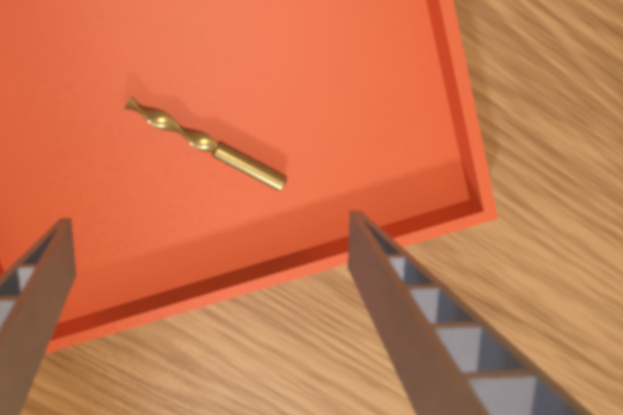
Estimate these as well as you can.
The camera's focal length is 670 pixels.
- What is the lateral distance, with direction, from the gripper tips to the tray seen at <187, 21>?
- About 9 mm left.
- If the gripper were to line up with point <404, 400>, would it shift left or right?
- Point <404, 400>? right.
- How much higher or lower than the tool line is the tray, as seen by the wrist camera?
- Nudge it 39 mm up.
